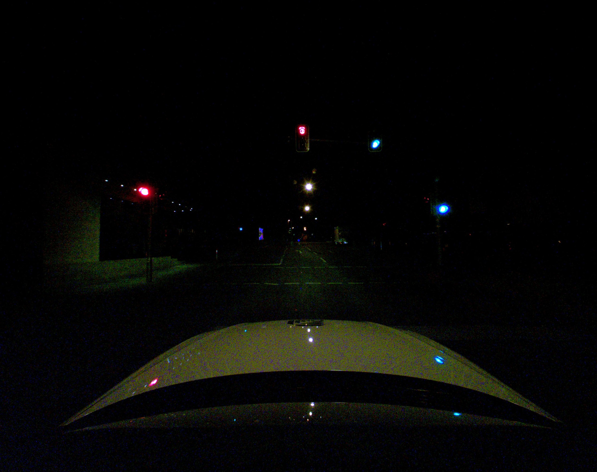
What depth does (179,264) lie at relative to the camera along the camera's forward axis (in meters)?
11.8

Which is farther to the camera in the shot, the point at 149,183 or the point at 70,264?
the point at 149,183

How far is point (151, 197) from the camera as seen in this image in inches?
301

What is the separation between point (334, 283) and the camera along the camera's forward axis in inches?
285

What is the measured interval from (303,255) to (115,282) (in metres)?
12.1

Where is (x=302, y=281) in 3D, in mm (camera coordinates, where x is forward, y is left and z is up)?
(7603, 18, -1572)

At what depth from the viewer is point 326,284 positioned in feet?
23.7

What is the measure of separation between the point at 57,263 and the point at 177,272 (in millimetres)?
3681

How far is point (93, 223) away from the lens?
712cm

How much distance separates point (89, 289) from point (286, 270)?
6.63 m

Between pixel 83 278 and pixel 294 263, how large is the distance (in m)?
8.82

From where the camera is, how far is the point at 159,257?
10.4 m

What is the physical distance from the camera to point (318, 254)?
64.0ft

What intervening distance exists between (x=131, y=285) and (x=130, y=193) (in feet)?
11.6

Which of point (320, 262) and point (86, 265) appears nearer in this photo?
point (86, 265)

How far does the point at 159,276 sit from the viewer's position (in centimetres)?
849

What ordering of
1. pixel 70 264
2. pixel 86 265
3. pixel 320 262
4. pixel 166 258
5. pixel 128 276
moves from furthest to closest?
pixel 320 262 > pixel 166 258 > pixel 128 276 > pixel 86 265 > pixel 70 264

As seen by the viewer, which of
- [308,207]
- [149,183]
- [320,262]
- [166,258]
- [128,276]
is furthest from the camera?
[308,207]

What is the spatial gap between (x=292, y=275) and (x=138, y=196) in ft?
22.6

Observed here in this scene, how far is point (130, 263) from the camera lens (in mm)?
8611

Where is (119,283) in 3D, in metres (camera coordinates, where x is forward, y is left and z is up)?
(7.16, 5.89, -1.54)

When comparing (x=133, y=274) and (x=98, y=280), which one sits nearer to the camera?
(x=98, y=280)

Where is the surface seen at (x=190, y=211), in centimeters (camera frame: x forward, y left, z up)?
(1223, 614, 127)
